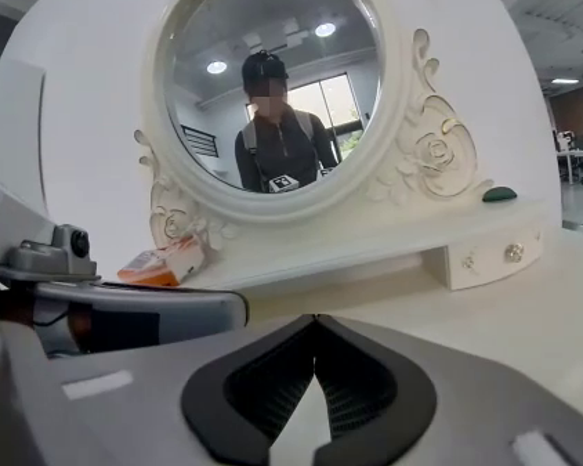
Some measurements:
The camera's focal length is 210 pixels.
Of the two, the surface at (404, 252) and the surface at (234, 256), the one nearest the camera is the surface at (404, 252).
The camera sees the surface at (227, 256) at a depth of four hundred nine millimetres.
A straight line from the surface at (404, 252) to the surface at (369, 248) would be forty-two millimetres long.
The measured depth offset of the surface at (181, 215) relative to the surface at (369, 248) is one hundred fifty-three millimetres.
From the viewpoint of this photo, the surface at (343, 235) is three hundred fifty-two millimetres away.
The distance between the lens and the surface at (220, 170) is three hundred ninety-nine millimetres.
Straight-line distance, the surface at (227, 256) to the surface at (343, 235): two hundred twenty-seven millimetres.
